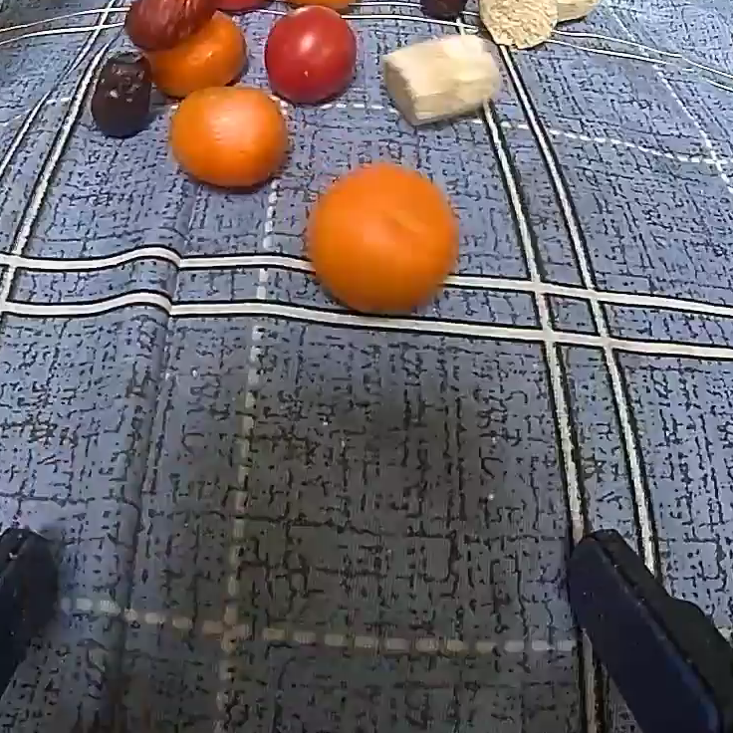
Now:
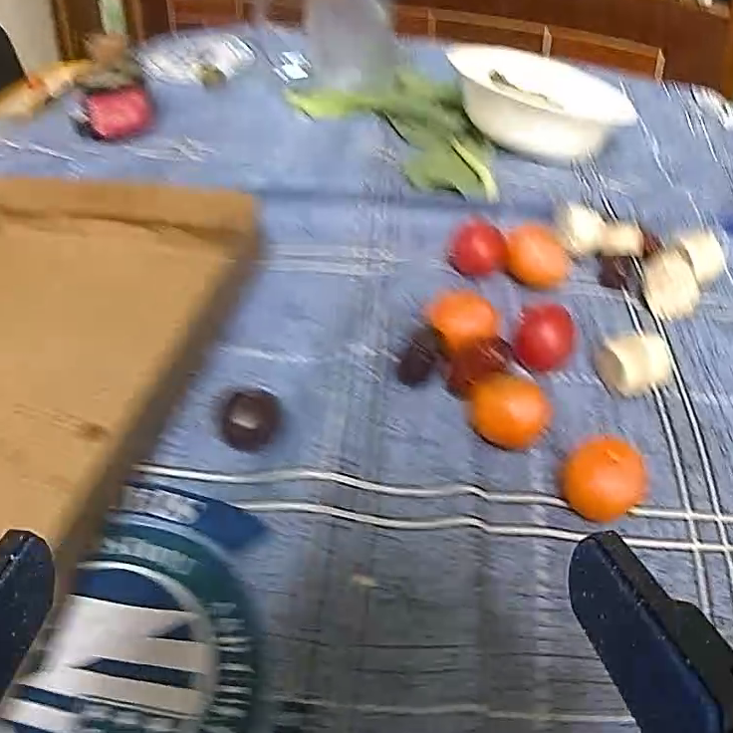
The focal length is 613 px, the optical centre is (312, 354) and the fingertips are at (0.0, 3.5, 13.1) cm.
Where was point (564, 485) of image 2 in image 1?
[310, 239]
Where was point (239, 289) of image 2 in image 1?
out of view
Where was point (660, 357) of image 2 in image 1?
[479, 63]
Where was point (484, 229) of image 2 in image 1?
out of view
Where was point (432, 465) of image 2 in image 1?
[113, 226]
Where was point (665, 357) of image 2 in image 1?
[493, 68]
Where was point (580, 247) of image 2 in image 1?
out of view
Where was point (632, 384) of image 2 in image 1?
[430, 99]
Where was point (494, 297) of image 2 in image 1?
[261, 26]
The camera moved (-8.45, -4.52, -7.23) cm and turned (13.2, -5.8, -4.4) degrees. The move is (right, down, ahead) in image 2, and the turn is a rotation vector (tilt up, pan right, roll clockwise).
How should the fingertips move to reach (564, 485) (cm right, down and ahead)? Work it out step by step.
Same point in image 1: (310, 239)
Lens distortion: too large to triangulate
Depth by eye ~ 21.8 cm
Right of the camera ~ 9.7 cm
Down from the camera ~ 5.0 cm
From the fingertips = (right, down, depth) - fingertips = (9.7, 5.0, 21.8) - (0.0, 3.5, 13.1) = (9.7, 1.5, 8.7) cm
Would closing now pinch that exact spot? no
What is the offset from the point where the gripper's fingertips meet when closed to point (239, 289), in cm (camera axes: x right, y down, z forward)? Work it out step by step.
Same point in image 1: out of view, so can't triangulate
Depth by eye ~ 30.9 cm
Right of the camera = (x - centre x) * depth / focal length = (239 - 312) * 30.9 / 613 = -3.7 cm
Down from the camera = (y - centre y) * depth / focal length = (289 - 354) * 30.9 / 613 = -3.3 cm
From the fingertips = (right, down, depth) - fingertips = (-3.7, -3.3, 30.9) - (0.0, 3.5, 13.1) = (-3.7, -6.8, 17.8) cm
Would closing now pinch that exact spot? no
